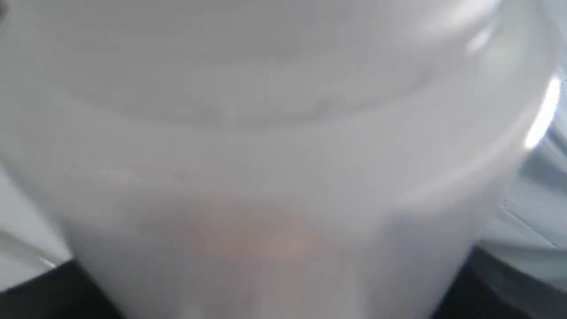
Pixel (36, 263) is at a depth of 30.6 cm.
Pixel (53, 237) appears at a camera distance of 32.7 cm.
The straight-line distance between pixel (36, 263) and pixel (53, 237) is 2.6 cm.
